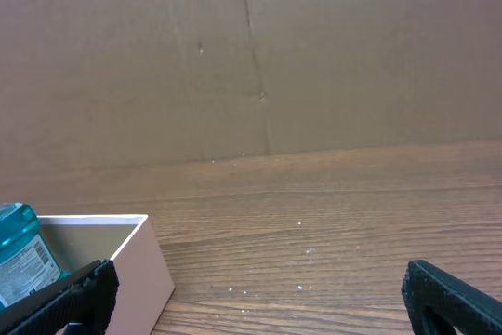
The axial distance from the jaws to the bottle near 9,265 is 0.143 m.
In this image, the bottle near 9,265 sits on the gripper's left.
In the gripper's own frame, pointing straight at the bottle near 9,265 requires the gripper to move down.
